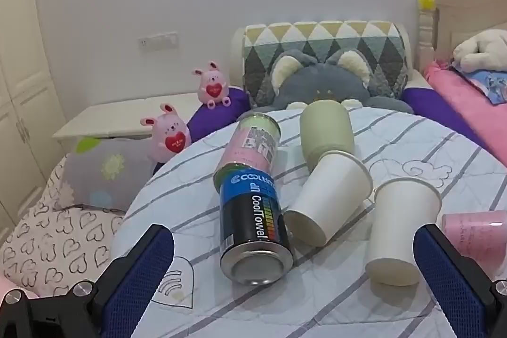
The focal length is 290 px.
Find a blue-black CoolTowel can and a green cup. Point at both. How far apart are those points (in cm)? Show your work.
Blue-black CoolTowel can: pixel (253, 224), depth ≈ 23.9 cm
Green cup: pixel (326, 132), depth ≈ 37.4 cm
Offset in the image plane ≈ 11.3 cm
Depth offset = 37.4 − 23.9 = 13.5 cm
Distance = √(offset in the image plane² + depth offset²) = √(11.3² + 13.5²) = 17.6 cm
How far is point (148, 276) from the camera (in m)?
0.08
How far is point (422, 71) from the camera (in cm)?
119.8
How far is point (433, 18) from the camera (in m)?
1.10
